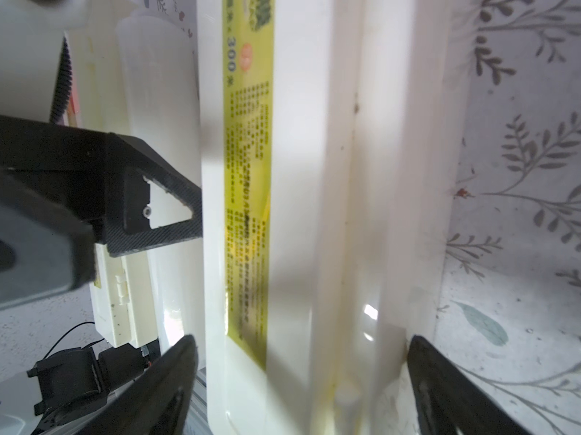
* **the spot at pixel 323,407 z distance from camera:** 9 cm
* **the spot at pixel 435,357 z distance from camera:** 8 cm
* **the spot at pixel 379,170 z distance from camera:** 7 cm
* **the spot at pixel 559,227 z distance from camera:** 10 cm
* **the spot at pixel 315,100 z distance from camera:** 7 cm
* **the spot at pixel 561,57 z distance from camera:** 9 cm
